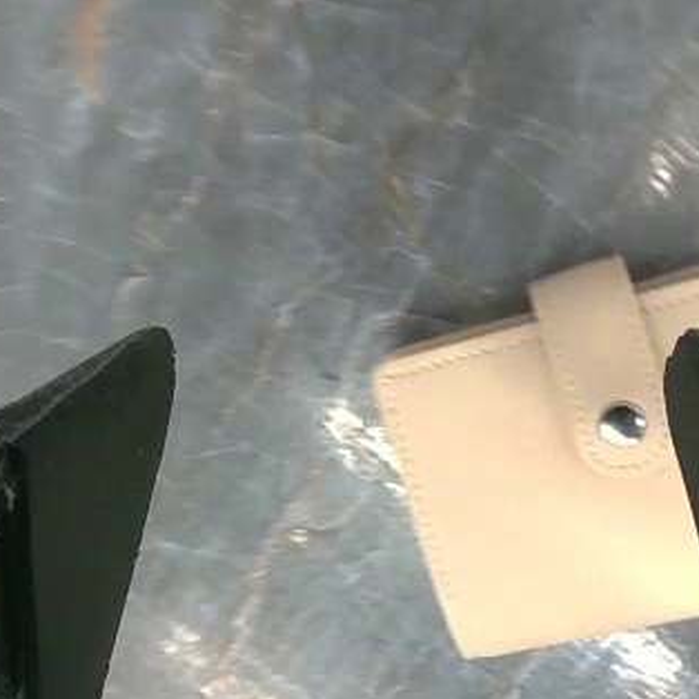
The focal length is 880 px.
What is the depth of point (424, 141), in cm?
20.7
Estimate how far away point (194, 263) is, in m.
0.221
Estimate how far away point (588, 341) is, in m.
0.188
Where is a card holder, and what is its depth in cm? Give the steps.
Position in the image: (528, 426)
Edge pixels: (590, 263), (686, 617)
Apparent span = √((686 − 590)² + (617 − 263)²) = 367 px
Actual span ≈ 8.3 cm
Depth = focal length × actual span / apparent span = 880 × 8.3 / 367 = 19.9 cm
